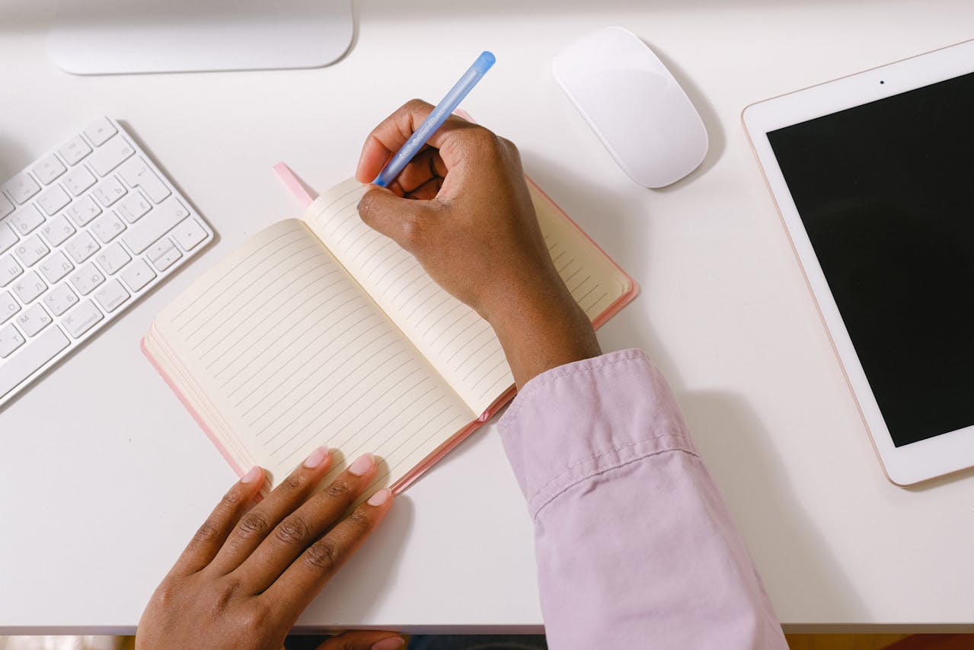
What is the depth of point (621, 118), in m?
0.657
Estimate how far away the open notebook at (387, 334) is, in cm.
58.8
